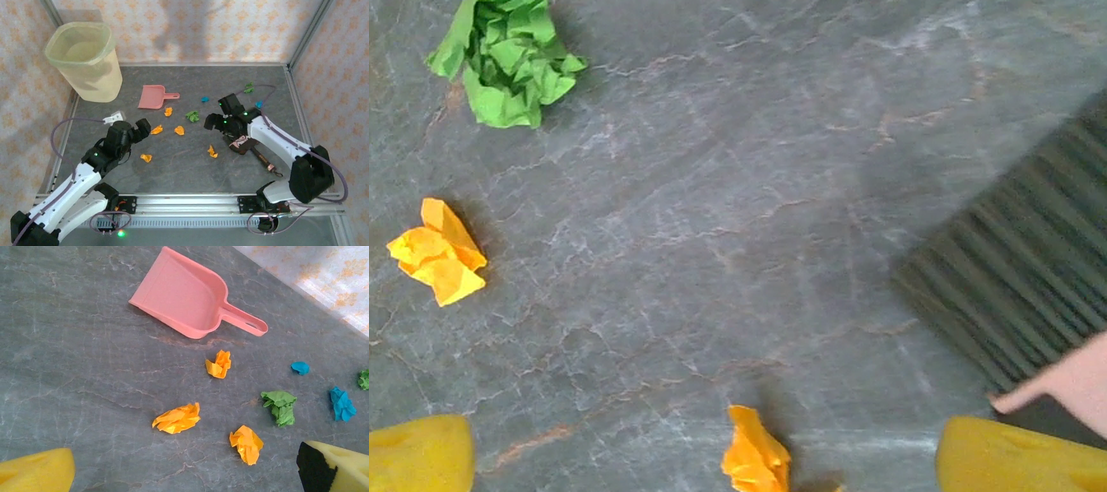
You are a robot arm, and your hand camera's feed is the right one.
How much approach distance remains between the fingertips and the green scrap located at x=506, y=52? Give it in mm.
About 140 mm
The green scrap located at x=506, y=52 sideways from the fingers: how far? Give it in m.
Left 0.078 m
